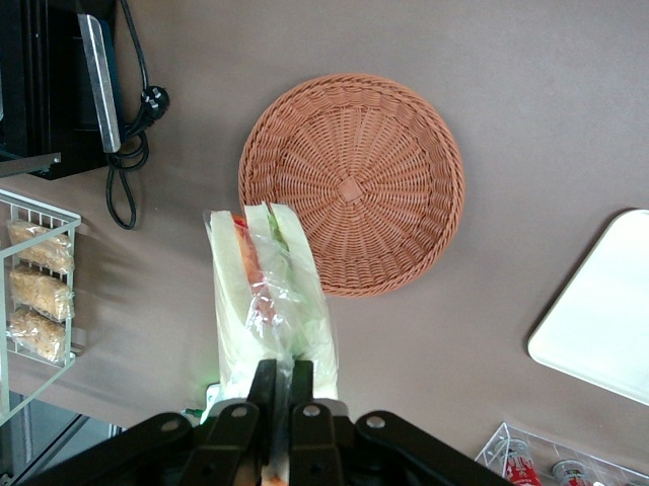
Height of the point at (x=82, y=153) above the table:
64 mm
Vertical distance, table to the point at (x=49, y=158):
129 mm
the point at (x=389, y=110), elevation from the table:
22 mm
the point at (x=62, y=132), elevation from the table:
100 mm
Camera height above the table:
554 mm
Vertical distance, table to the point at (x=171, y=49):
0 mm
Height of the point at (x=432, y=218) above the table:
28 mm
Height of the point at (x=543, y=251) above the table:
0 mm
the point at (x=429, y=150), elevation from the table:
24 mm
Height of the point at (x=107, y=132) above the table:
102 mm
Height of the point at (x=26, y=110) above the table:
140 mm
